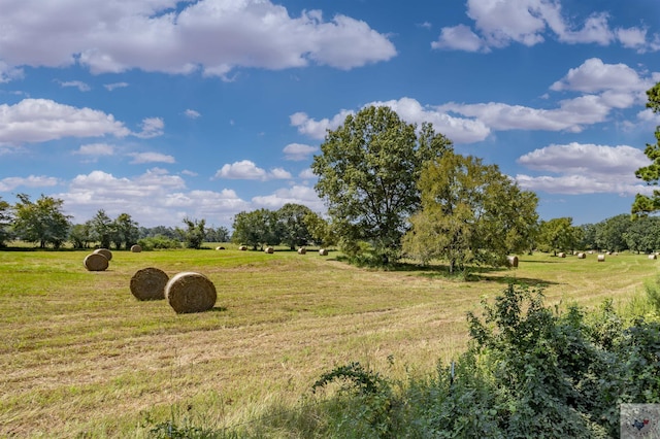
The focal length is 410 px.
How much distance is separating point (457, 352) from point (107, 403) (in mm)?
6995

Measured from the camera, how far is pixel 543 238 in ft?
255

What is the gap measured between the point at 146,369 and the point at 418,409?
6584 mm

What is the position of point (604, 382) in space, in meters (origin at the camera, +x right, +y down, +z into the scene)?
(3.59, 2.14, 5.39)

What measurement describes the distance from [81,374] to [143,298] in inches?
469

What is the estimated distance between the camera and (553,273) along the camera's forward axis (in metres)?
37.8

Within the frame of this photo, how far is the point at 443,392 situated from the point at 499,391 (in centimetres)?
77

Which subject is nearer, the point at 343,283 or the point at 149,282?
the point at 149,282

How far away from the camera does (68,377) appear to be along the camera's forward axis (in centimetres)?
888

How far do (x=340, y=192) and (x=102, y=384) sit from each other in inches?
1323

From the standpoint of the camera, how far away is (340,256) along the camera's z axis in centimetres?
5272

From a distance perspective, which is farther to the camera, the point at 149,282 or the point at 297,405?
the point at 149,282

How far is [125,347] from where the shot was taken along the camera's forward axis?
36.8 ft

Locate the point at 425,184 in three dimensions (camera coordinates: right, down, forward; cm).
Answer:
(779, -282, 3366)

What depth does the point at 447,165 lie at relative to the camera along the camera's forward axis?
106 feet

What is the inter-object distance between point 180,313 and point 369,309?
784 cm

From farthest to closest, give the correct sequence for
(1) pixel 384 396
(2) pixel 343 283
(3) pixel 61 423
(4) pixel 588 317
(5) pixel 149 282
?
(2) pixel 343 283 → (5) pixel 149 282 → (4) pixel 588 317 → (3) pixel 61 423 → (1) pixel 384 396

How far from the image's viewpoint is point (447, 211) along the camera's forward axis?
32344mm

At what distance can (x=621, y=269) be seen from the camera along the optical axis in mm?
42438

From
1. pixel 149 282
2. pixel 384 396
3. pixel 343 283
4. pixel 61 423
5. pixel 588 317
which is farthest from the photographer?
pixel 343 283

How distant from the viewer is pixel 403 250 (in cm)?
3412

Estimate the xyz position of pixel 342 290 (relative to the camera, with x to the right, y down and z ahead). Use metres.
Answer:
(0.79, 4.33, 25.30)

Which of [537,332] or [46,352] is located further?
[46,352]
